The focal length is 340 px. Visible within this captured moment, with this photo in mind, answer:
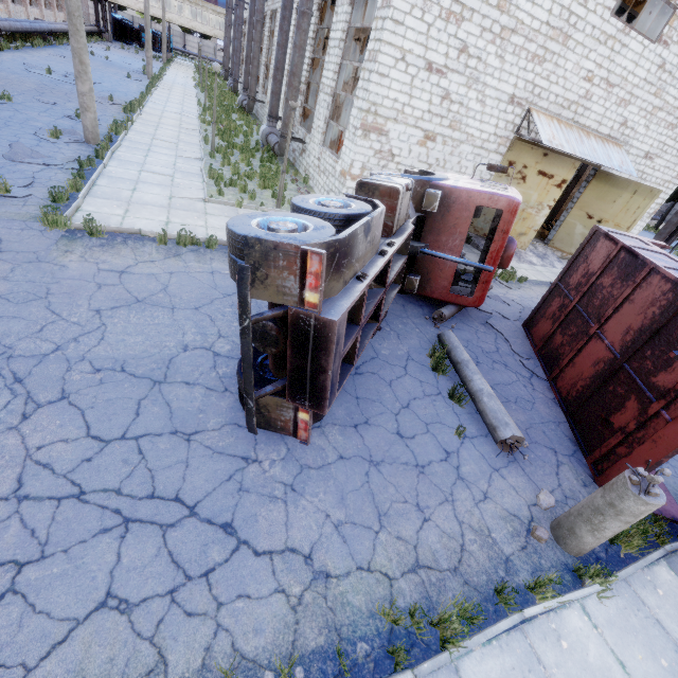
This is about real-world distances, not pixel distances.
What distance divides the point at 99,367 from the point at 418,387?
5367 millimetres

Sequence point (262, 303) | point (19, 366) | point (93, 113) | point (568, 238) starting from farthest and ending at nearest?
1. point (568, 238)
2. point (93, 113)
3. point (262, 303)
4. point (19, 366)

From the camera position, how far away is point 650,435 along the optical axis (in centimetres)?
517

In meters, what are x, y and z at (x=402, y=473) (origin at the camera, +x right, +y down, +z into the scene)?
(0.92, 1.96, 4.96)

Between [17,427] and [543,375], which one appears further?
[543,375]

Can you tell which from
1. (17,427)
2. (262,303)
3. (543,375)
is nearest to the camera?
(17,427)

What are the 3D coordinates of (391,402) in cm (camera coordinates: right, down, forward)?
(94, 113, 607)

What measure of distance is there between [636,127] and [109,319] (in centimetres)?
2133

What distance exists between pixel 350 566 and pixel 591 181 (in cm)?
1972

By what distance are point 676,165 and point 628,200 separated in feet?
15.3

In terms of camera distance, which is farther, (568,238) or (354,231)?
(568,238)

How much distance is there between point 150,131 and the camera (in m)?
16.1

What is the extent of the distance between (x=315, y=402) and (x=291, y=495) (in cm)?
121

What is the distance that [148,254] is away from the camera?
7719 mm

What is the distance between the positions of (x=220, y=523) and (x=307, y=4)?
60.6 feet

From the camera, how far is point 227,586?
3.38 metres

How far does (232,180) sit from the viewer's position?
12828mm

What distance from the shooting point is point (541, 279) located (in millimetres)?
14414

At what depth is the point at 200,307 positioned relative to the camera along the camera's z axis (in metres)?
6.72

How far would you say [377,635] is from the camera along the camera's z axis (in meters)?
3.39

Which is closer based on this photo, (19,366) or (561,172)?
(19,366)

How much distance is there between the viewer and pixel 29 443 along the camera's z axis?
3.92m

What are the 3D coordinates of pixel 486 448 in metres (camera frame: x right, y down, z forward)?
(2.53, 1.88, 5.80)
